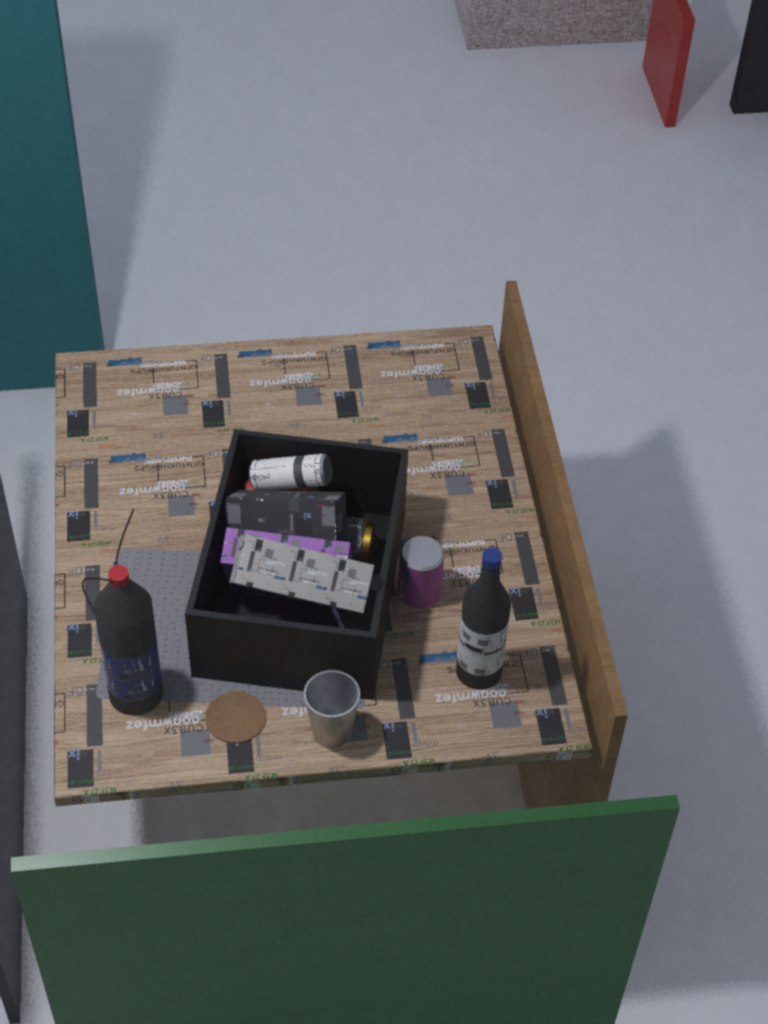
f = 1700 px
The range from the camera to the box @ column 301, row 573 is 2.6 meters.
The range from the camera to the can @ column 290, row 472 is 2.8 meters.
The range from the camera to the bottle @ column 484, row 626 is 2.6 meters.
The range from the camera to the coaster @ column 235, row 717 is 2.7 meters.
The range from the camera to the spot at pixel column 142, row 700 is 2.7 meters.
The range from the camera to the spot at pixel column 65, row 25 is 5.3 meters.
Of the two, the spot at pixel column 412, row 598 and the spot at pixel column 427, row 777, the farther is the spot at pixel column 427, row 777.
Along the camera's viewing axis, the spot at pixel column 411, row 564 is 2.8 meters out.
